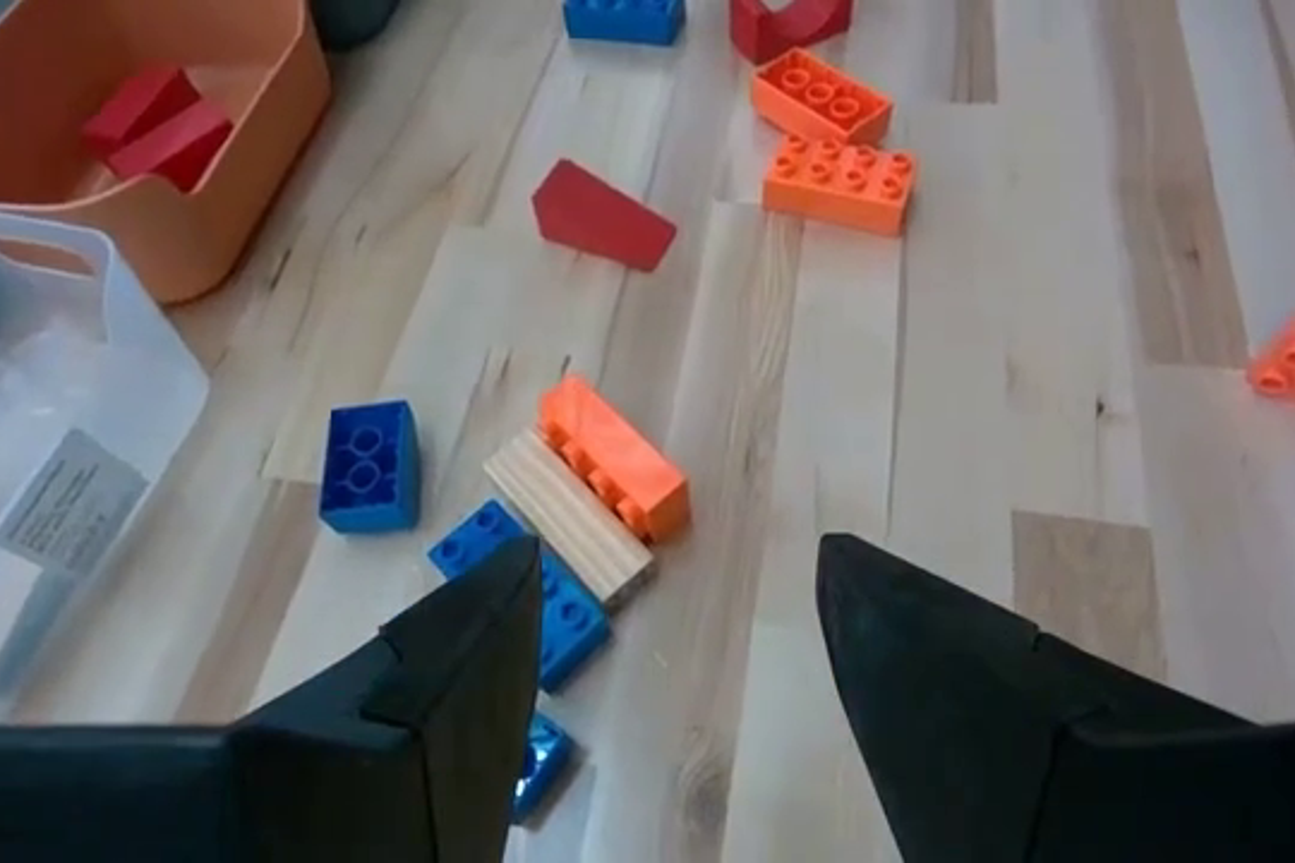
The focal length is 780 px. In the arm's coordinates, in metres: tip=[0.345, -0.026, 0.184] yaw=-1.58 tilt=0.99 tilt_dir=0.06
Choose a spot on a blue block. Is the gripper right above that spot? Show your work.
Blue block: at (368, 504)
Where the gripper would land: (698, 818)
Gap right in the image ≈ -0.120 m
Gap up in the image ≈ 0.110 m
Image right, in the arm's axes = (cos(yaw), sin(yaw)) = (cos(-1.58), sin(-1.58)) = (-0.009, -1.000)
Image up, in the arm's axes = (-sin(yaw), cos(yaw)) = (1.000, -0.009)
Move = gap right × image right + gap up × image up = -0.120 × (-0.009, -1.000) + 0.110 × (1.000, -0.009) = (0.111, 0.119) m
Goal = tip + move = (0.345, -0.026) + (0.111, 0.119) = (0.456, 0.093) m
Distance to move = √(0.111² + 0.119²) = 0.163 m
Lined up (within 0.02 m)? 0.163 ≥ 0.02, so no
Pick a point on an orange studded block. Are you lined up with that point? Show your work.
Orange studded block: at (591, 435)
Where the gripper would land: (698, 818)
Gap right in the image ≈ -0.030 m
Gap up in the image ≈ 0.123 m
Image right, in the arm's axes = (cos(yaw), sin(yaw)) = (cos(-1.58), sin(-1.58)) = (-0.009, -1.000)
Image up, in the arm's axes = (-sin(yaw), cos(yaw)) = (1.000, -0.009)
Move = gap right × image right + gap up × image up = -0.030 × (-0.009, -1.000) + 0.123 × (1.000, -0.009) = (0.123, 0.029) m
Goal = tip + move = (0.345, -0.026) + (0.123, 0.029) = (0.468, 0.003) m
Distance to move = √(0.123² + 0.029²) = 0.126 m
Lined up (within 0.02 m)? 0.126 ≥ 0.02, so no
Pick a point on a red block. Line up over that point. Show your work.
Red block: at (591, 216)
Where the gripper would land: (698, 818)
Gap right in the image ≈ -0.032 m
Gap up in the image ≈ 0.251 m
Image right, in the arm's axes = (cos(yaw), sin(yaw)) = (cos(-1.58), sin(-1.58)) = (-0.009, -1.000)
Image up, in the arm's axes = (-sin(yaw), cos(yaw)) = (1.000, -0.009)
Move = gap right × image right + gap up × image up = -0.032 × (-0.009, -1.000) + 0.251 × (1.000, -0.009) = (0.251, 0.030) m
Goal = tip + move = (0.345, -0.026) + (0.251, 0.030) = (0.596, 0.004) m
Distance to move = √(0.251² + 0.030²) = 0.253 m
Lined up before the move (within 0.02 m)? 0.253 ≥ 0.02, so no
